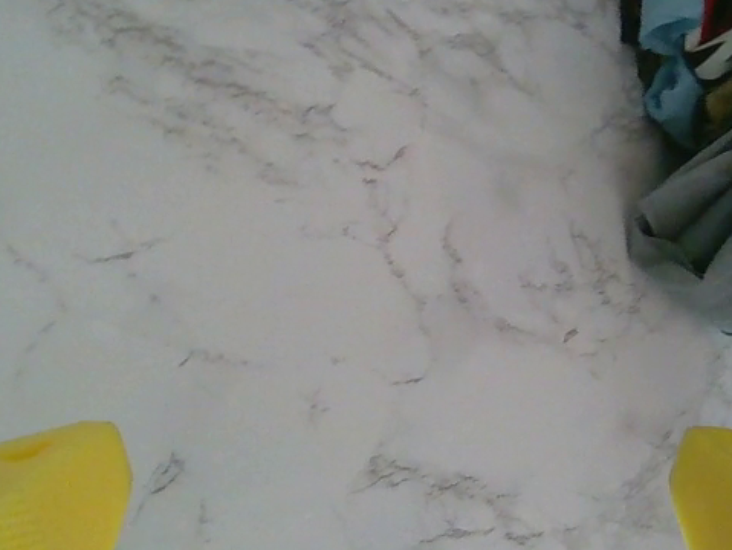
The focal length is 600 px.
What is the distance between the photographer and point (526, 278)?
308mm

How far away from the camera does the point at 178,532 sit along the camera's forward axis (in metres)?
0.195

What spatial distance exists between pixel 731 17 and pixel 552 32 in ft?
0.368

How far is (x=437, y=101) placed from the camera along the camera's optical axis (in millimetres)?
275

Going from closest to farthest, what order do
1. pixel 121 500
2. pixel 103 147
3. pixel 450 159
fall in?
pixel 121 500, pixel 103 147, pixel 450 159

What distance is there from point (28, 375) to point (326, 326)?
0.101m

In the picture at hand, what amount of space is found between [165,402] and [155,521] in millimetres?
37

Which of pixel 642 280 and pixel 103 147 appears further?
pixel 642 280

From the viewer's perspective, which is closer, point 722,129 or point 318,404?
point 318,404

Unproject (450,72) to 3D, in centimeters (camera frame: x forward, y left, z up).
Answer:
(28.0, -4.0, 9.6)

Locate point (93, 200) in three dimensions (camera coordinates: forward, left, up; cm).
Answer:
(18.4, 8.2, 2.3)

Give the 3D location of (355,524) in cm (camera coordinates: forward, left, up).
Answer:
(23.6, 0.4, -9.9)

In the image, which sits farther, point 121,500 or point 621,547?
point 621,547

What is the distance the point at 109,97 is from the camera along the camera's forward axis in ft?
0.618

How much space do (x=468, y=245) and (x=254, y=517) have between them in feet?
0.494

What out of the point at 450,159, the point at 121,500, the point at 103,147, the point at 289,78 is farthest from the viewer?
the point at 450,159

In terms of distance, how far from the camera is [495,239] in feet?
0.967

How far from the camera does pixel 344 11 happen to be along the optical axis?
0.245 metres

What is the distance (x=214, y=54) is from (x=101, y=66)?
3.9 centimetres

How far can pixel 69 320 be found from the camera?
0.179m

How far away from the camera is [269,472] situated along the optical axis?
21.5 cm

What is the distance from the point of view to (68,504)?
0.271 feet

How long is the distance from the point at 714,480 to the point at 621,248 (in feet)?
1.010
